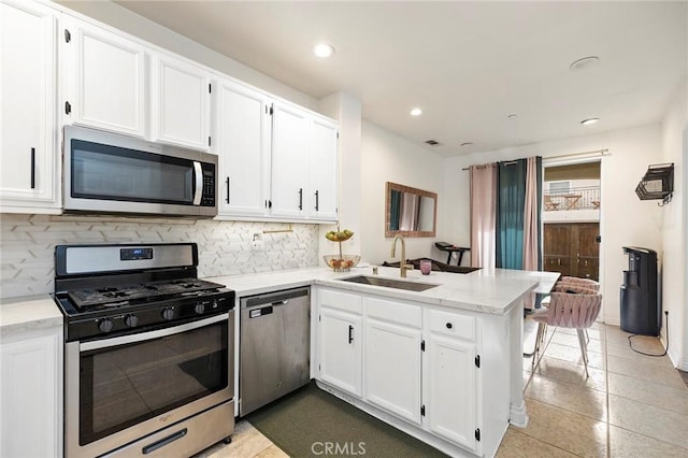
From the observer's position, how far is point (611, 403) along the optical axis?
2.37 metres

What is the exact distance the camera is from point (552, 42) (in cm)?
235

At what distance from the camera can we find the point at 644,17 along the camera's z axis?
2.08 meters

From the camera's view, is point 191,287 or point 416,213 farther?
point 416,213

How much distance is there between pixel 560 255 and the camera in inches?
249

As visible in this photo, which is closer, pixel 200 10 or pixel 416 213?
pixel 200 10

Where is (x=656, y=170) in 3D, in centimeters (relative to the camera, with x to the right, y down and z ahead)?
(339, -64, 333)

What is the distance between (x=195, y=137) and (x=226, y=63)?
953mm

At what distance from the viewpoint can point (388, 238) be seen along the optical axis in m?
4.44

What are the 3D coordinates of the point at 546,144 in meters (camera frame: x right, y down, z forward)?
(3.30, -1.37, 4.98)

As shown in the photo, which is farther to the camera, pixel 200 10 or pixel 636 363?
pixel 636 363

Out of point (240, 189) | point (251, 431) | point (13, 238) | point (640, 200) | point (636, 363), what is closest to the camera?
point (13, 238)

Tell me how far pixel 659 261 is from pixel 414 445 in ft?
14.0

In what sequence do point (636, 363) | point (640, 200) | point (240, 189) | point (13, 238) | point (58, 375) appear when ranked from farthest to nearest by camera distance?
1. point (640, 200)
2. point (636, 363)
3. point (240, 189)
4. point (13, 238)
5. point (58, 375)

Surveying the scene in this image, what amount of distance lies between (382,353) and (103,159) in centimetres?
203

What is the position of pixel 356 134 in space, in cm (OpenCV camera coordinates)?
(14, -105, 342)

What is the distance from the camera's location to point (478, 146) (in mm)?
5273

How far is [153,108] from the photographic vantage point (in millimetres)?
1915

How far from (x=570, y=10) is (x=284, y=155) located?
2.27m

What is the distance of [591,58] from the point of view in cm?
256

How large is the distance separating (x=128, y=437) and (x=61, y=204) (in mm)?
1209

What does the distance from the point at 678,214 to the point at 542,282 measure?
1.56m

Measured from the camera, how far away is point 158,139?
193 cm
